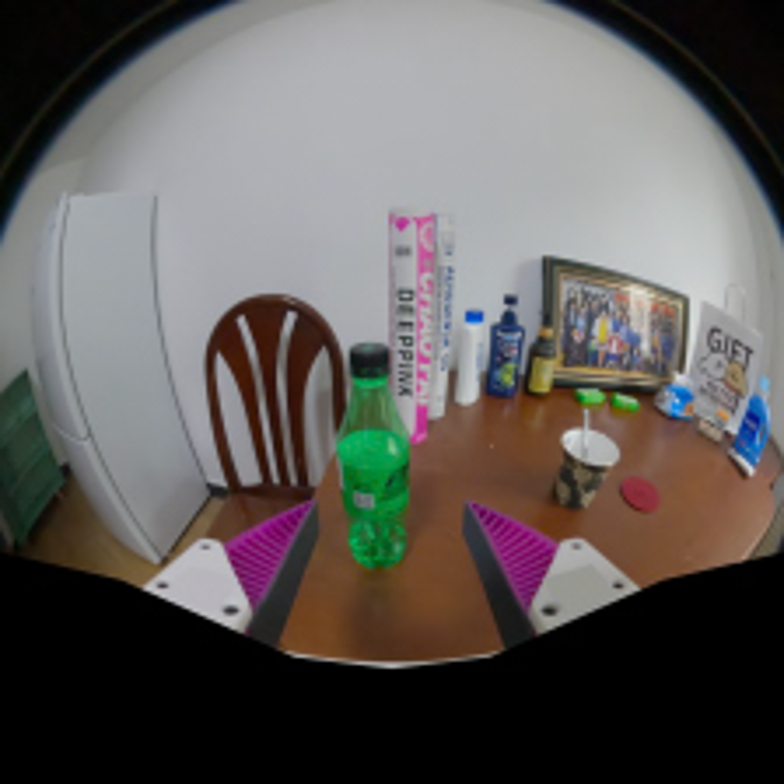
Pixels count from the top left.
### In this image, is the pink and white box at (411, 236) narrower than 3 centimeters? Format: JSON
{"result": false}

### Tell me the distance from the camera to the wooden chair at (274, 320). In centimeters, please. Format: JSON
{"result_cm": 74.3}

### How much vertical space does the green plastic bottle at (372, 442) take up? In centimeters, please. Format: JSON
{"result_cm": 24.7}

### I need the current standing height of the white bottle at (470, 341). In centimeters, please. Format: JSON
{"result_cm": 19.7}

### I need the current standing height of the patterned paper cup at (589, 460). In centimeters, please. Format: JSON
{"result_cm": 9.2}

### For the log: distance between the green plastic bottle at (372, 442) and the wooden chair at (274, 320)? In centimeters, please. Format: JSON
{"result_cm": 62.4}

